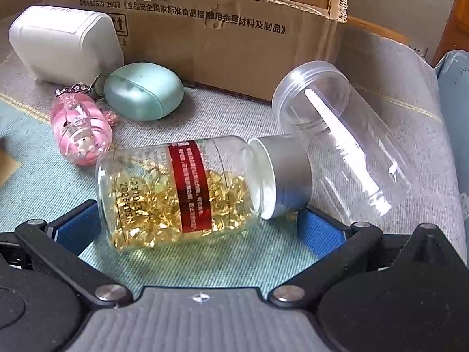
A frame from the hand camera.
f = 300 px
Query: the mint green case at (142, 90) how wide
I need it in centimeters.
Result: 5.8 cm
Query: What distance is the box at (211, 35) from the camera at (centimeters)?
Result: 19.8 cm
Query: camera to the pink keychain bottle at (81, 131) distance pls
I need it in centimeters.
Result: 16.1 cm
